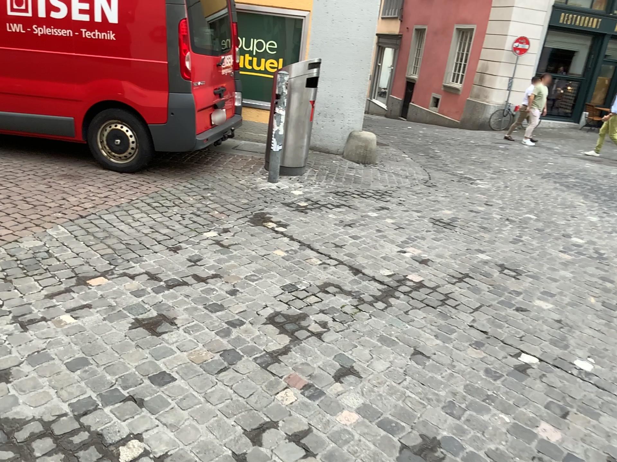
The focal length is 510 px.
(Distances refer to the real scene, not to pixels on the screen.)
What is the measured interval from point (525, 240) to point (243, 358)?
314 centimetres

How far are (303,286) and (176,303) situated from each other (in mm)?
813

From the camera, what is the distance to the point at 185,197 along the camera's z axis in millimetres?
4789

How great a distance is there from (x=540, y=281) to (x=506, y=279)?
259mm

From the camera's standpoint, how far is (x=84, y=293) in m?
2.88

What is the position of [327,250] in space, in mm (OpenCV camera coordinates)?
(183, 144, 3871)

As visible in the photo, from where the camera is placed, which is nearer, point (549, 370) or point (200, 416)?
point (200, 416)

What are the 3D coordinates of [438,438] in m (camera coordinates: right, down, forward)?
(0.54, 0.83, 2.06)

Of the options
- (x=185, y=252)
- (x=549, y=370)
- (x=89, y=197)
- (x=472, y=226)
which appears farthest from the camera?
(x=472, y=226)

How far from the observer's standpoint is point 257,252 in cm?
371

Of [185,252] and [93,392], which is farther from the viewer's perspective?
[185,252]

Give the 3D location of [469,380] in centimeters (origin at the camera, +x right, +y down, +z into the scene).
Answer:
(80, 72, 246)

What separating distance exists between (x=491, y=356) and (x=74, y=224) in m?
3.03

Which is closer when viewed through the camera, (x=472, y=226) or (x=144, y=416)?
(x=144, y=416)

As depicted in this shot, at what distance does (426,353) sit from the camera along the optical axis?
2.64 m

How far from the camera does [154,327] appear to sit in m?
2.62

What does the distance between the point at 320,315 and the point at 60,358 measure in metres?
1.35

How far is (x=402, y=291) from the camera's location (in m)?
3.32

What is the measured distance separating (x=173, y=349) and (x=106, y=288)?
0.76 metres

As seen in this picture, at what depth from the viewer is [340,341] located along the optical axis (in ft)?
8.79

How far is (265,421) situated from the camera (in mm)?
2053

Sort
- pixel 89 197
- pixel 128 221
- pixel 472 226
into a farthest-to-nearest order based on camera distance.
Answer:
pixel 472 226 → pixel 89 197 → pixel 128 221

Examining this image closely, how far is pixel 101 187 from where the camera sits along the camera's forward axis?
4.74 m
